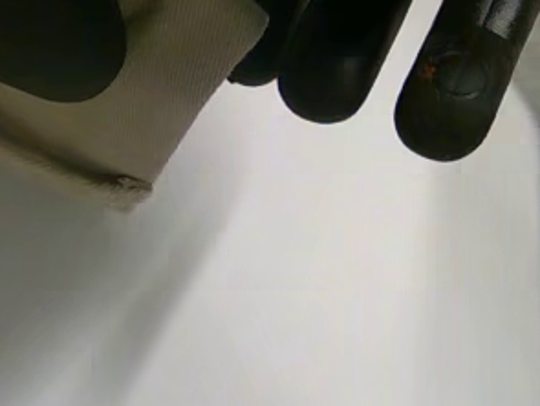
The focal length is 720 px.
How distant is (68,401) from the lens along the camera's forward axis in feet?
0.668

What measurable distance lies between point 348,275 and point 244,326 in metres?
0.078

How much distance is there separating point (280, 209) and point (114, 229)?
0.093 m

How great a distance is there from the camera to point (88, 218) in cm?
22.8

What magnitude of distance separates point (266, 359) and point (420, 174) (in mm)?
192

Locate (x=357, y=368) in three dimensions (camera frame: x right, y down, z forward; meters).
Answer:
(0.037, 0.069, 0.315)

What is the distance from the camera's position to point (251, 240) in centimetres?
28.8

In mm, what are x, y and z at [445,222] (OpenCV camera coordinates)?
(102, 10, 432)

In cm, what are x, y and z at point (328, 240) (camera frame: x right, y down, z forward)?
(2.6, 1.6, 32.9)

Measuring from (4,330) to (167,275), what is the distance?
0.215 feet

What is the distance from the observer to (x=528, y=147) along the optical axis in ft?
2.123

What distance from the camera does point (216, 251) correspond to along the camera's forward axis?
0.271 meters

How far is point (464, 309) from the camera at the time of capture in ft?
1.360

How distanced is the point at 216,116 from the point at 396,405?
0.490 ft

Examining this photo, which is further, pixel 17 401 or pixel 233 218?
pixel 233 218

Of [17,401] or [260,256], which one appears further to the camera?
[260,256]

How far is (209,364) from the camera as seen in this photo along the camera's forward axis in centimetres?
24.9

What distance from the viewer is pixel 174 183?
0.868 feet

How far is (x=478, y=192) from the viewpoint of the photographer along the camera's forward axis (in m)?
0.500

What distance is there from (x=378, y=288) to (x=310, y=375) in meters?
0.073
